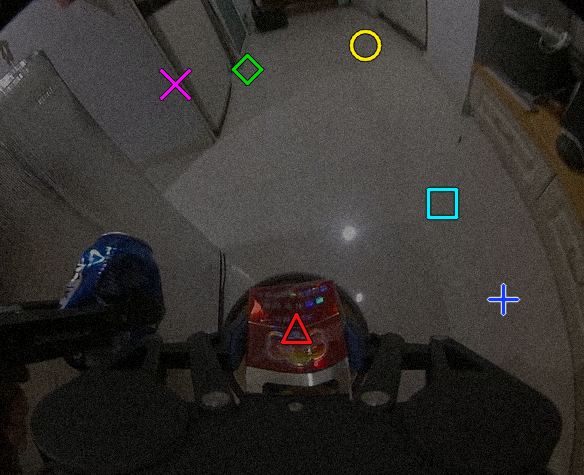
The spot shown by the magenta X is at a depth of 30.8 inches.
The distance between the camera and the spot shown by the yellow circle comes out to 48.9 inches.
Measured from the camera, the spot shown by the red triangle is 4.8 inches away.
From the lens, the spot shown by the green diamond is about 53.3 inches away.
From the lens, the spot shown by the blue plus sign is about 22.8 inches away.
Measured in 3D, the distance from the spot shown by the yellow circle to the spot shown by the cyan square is 47.7 inches.
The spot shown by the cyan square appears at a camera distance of 28.9 inches.
